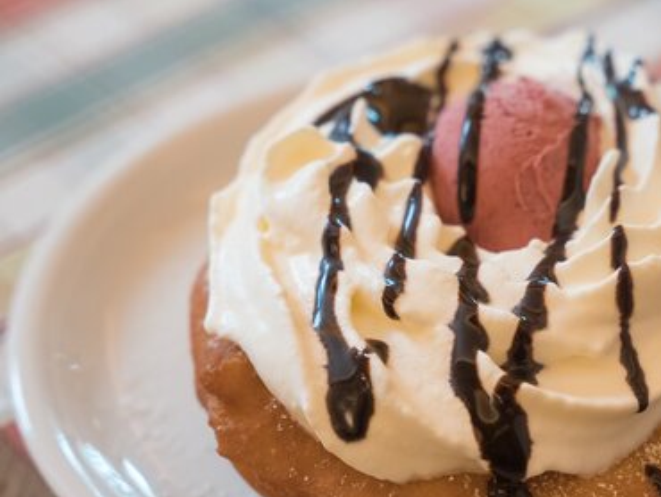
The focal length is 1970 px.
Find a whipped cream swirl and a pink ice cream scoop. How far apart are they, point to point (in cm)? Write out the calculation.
Whipped cream swirl: pixel (581, 290), depth ≈ 38.0 cm
Pink ice cream scoop: pixel (511, 161), depth ≈ 41.1 cm
Offset across the image ≈ 3.0 cm
Depth offset = 41.1 - 38.0 = 3.1 cm
Total distance = sqrt(offset across the image^2 + depth offset^2) = sqrt(3.0^2 + 3.1^2) = 4.3 cm
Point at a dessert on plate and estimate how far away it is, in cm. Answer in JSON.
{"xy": [502, 317], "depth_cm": 37.4}
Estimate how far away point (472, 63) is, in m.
0.442
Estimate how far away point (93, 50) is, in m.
0.545
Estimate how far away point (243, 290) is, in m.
0.388
